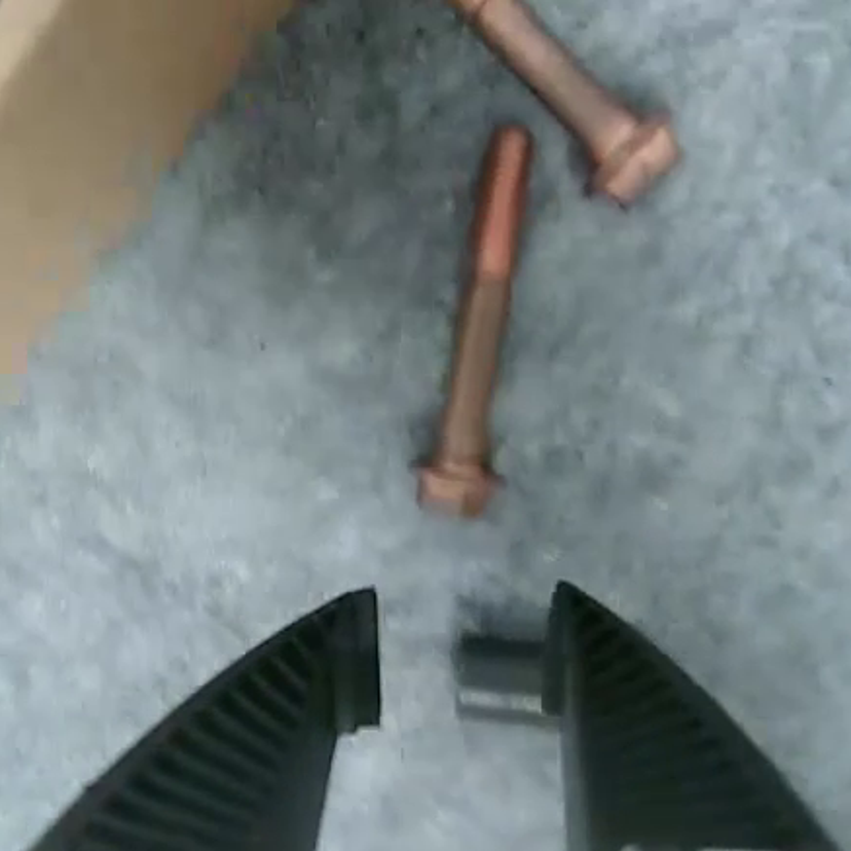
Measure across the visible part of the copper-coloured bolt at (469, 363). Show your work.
True size ≈ 7.6 cm
Edges: (453, 513), (497, 126)
Size in the image = √((497 − 453)² + (513 − 126)²) = 389 px
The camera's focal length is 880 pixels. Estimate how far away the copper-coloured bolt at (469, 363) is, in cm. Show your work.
Distance from the camera = focal length × true size ÷ size in the image = 880 × 7.6 ÷ 389 = 17.2 cm
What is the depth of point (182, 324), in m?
0.190
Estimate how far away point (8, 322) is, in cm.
17.4
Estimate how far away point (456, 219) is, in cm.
17.9
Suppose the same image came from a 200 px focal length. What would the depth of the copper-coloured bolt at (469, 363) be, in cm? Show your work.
Distance from the camera = focal length × true size ÷ size in the image = 200 × 7.6 ÷ 389 = 3.9 cm
